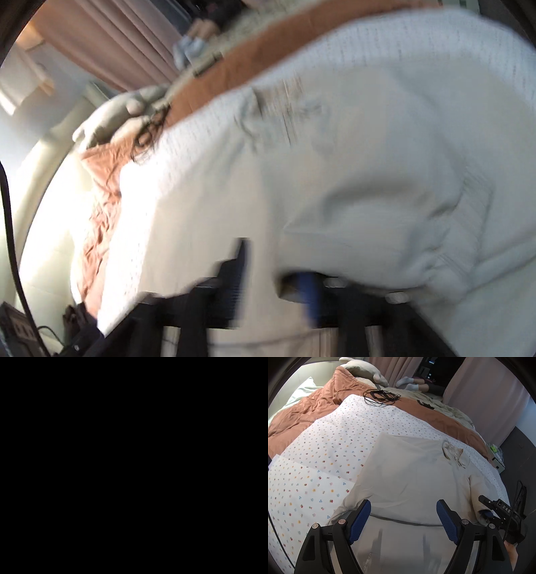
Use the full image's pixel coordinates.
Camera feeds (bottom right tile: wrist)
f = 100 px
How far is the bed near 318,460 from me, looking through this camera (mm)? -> 209 millimeters
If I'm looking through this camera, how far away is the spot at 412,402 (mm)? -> 534 millimeters
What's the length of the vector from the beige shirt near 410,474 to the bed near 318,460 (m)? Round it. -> 0.26 meters
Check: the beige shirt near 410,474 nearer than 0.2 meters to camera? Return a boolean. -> False
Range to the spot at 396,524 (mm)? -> 184 millimeters
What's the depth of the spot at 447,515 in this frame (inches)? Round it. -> 3 inches
